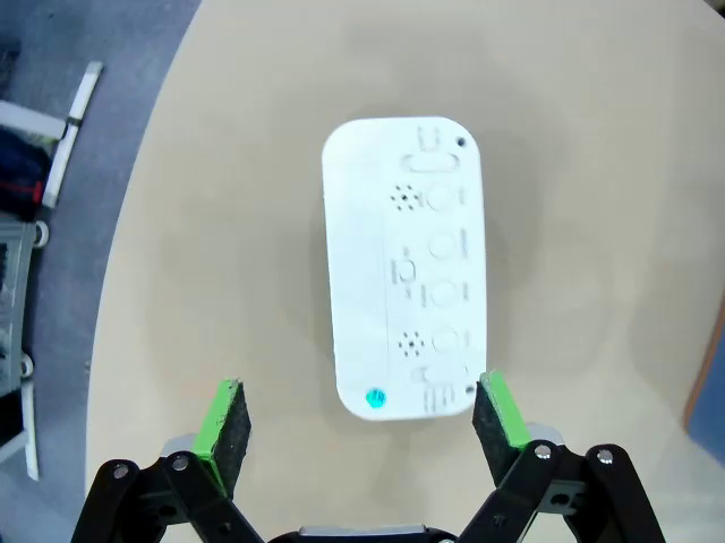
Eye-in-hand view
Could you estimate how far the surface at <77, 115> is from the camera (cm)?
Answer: 102.1 centimetres
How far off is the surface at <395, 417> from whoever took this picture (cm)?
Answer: 18.3 centimetres
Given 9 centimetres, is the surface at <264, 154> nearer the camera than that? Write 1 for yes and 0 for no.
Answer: 0
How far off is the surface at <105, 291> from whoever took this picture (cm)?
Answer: 22.4 centimetres
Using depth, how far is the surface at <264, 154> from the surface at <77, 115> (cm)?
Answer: 125.7 centimetres
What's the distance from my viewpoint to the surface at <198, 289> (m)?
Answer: 0.225 metres
